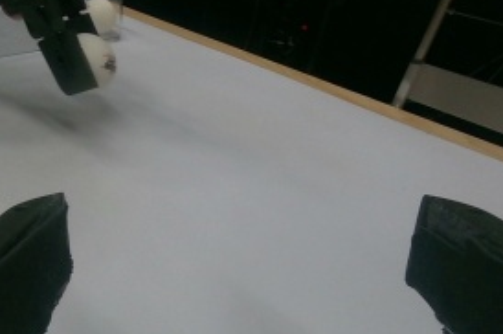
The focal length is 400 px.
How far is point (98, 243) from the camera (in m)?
0.215
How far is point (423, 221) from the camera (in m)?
0.085
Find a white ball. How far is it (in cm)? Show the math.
Location: (100, 54)
Opposite edges: (90, 33), (109, 78)
Span in the image = √((109 - 90)² + (78 - 33)²) = 49 px
True span ≈ 3.3 cm
Distance from the camera = focal length · true span / span in the image = 400 · 3.3 / 49 = 26.9 cm
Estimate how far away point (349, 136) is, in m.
0.364
